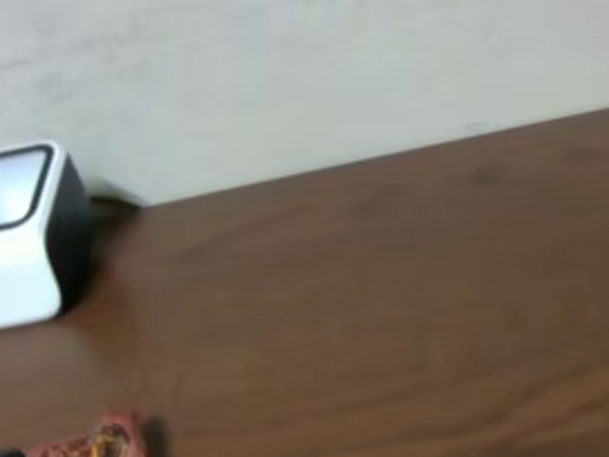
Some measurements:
Prompt: Of the spot at (388,97) and the scanner seen at (5,238), which one is farther from the camera?
Response: the spot at (388,97)

Prompt: Find the distance between the spot at (283,256) and the camera. Use centimetres.
Response: 50.2 centimetres

Prompt: The spot at (52,144) to the scanner seen at (5,238), how far? Use centimetres.
Response: 9.0 centimetres

Prompt: Who is nearer to the camera, the spot at (52,144) or the spot at (303,395)?
Response: the spot at (303,395)

Prompt: hey which is further back, the spot at (583,166) or the spot at (173,92)
Response: the spot at (173,92)

Prompt: What depth does the camera see the spot at (464,157) at? Use centimetres.
Response: 56.3 centimetres

Prompt: What's the distance between the spot at (283,256) and the spot at (173,92)? Use centimetres.
Response: 17.5 centimetres

